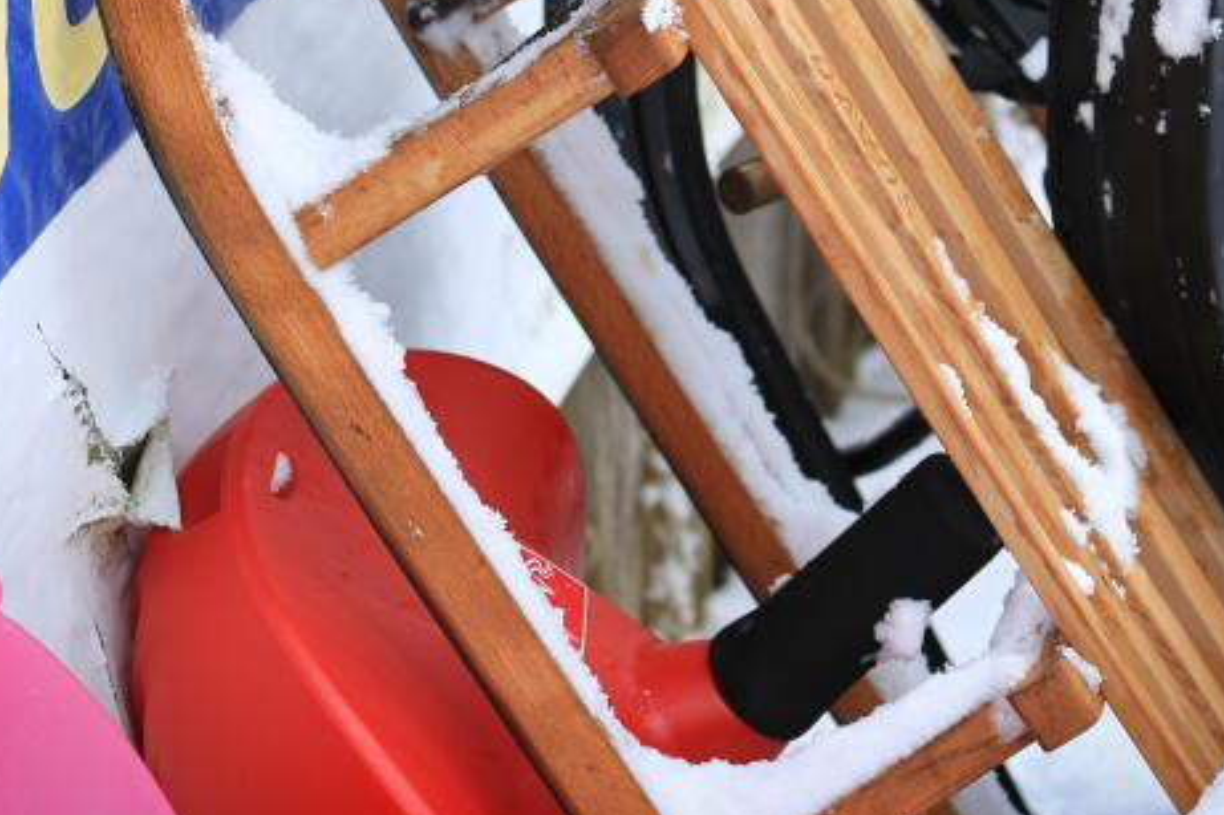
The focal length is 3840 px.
<question>what depth is the black plastic grip at (848, 601) at
A rough figure will do. Tell me briefly.</question>
<answer>1.8 metres.</answer>
